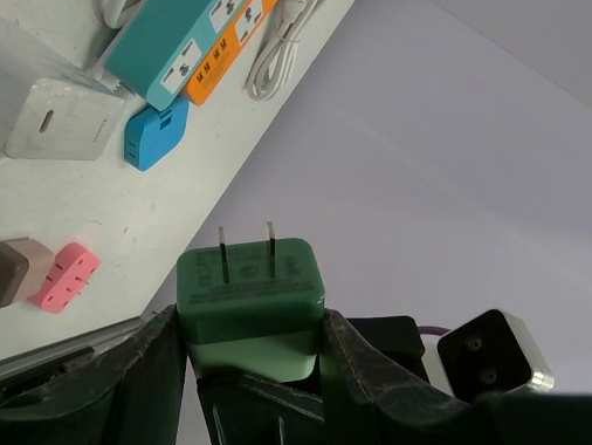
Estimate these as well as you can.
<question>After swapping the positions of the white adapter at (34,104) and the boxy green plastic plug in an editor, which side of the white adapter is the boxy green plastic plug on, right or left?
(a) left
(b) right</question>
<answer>a</answer>
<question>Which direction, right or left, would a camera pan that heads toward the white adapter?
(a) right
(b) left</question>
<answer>b</answer>
